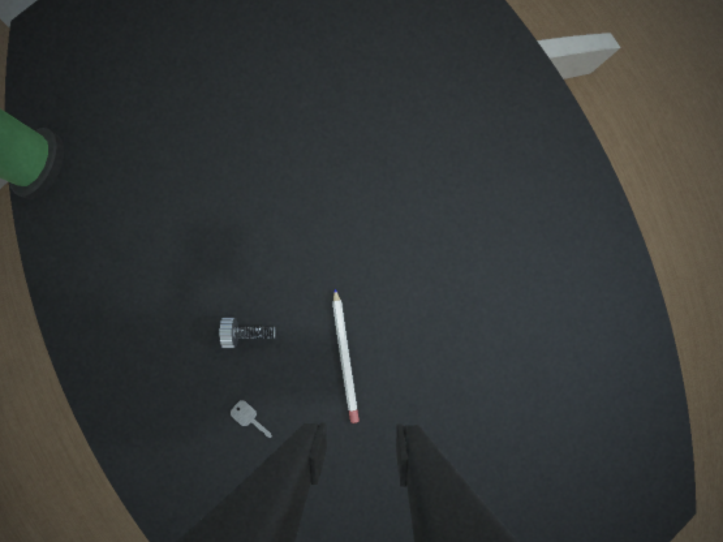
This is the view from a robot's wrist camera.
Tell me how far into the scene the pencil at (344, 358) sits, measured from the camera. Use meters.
Its depth is about 0.343 meters.

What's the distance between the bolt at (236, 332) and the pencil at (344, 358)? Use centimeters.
Around 10.4 centimeters, point to point.

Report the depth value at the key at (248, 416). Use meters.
Its depth is about 0.334 meters.

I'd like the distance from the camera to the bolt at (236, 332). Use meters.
Somewhere near 0.325 meters.

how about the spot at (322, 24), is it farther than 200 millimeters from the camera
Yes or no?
yes

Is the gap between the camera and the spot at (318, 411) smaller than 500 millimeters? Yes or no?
yes

